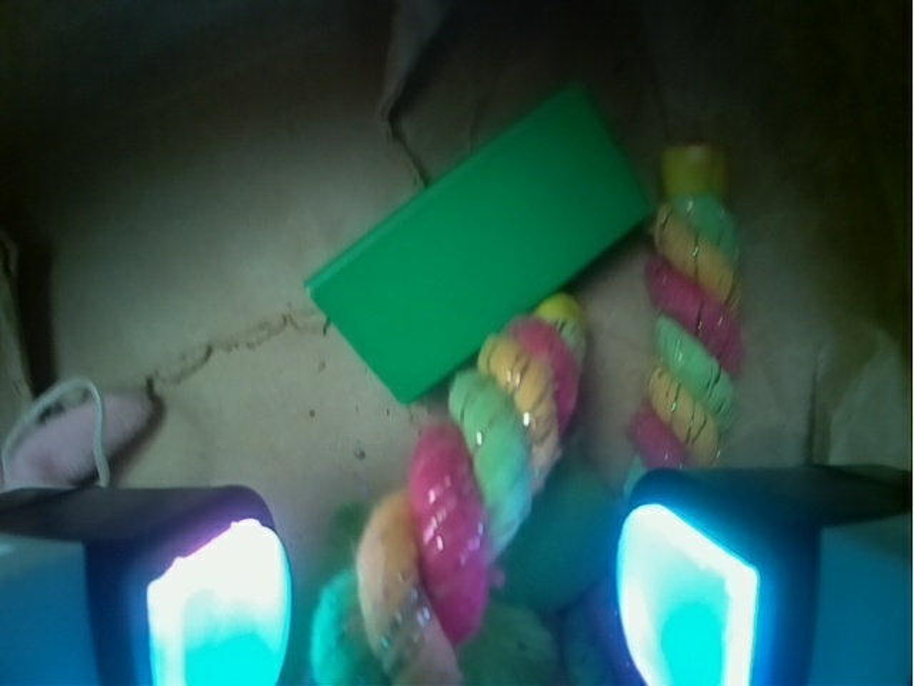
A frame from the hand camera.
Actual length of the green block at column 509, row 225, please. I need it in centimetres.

Approx. 6.1 centimetres.

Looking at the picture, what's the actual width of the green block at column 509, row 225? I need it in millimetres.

Approx. 28 millimetres.

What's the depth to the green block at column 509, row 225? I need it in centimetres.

Approx. 8.5 centimetres.

